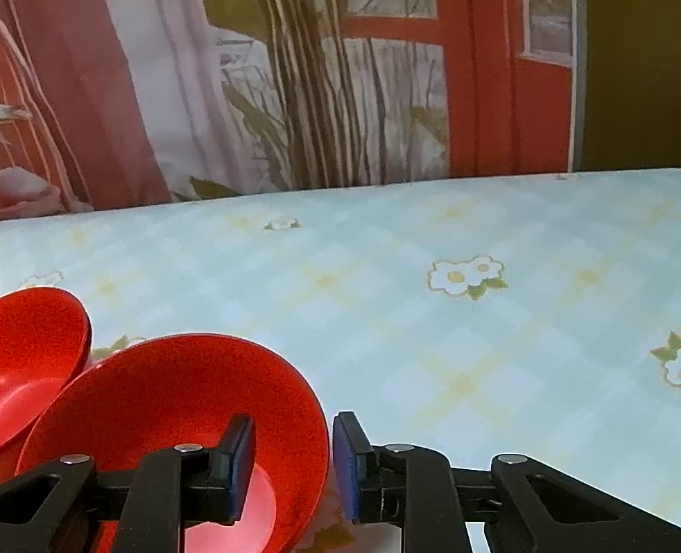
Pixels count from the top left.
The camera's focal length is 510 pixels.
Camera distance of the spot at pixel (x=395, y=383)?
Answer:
roughly 24.2 centimeters
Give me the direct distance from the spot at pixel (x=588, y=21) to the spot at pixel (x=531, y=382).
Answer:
roughly 29.0 centimeters
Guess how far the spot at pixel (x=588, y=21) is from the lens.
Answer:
roughly 33.7 centimeters
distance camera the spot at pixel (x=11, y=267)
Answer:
roughly 39.1 centimeters
